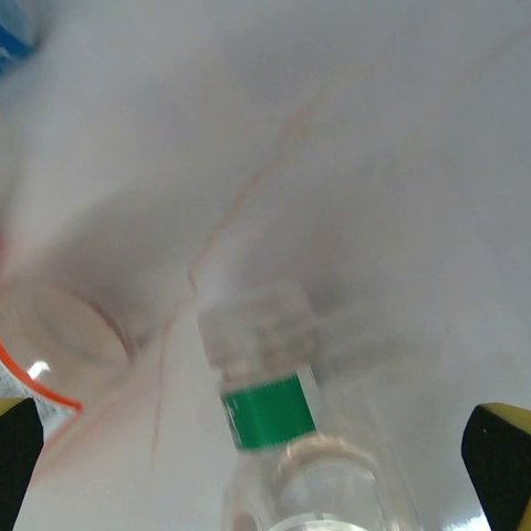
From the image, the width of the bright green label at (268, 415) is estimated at 18 millimetres.
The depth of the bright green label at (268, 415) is 131 millimetres.
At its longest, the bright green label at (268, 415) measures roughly 25 millimetres.
